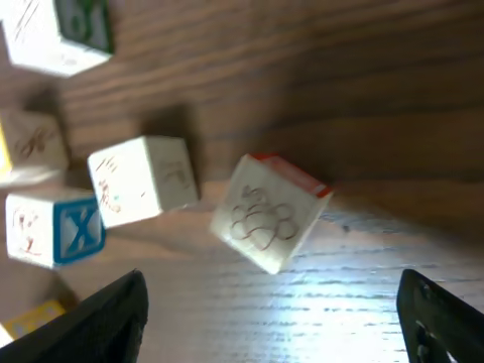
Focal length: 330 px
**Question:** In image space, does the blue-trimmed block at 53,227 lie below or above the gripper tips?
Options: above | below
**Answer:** above

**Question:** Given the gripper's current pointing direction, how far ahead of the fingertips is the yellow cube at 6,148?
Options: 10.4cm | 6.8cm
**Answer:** 6.8cm

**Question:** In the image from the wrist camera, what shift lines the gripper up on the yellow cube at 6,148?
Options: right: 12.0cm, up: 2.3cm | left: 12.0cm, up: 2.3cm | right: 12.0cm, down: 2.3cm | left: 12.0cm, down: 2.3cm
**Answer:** left: 12.0cm, up: 2.3cm

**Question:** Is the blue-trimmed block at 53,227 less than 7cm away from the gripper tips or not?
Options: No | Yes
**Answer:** No

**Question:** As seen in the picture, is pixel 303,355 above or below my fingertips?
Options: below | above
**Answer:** below

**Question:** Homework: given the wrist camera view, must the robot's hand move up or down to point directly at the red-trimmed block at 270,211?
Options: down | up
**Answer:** up

